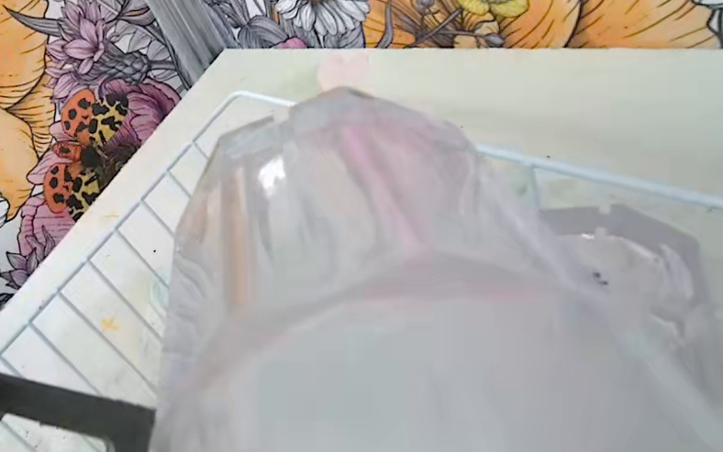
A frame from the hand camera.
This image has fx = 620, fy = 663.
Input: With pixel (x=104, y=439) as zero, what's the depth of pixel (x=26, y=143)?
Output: 17.3 inches
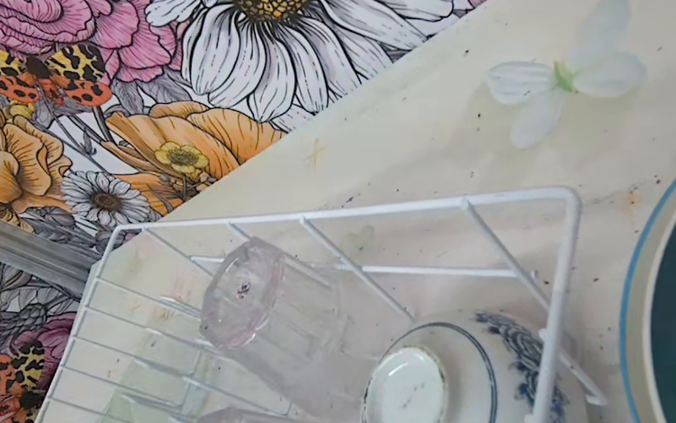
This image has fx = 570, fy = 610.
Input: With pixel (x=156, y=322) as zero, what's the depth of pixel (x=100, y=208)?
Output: 6.4 inches
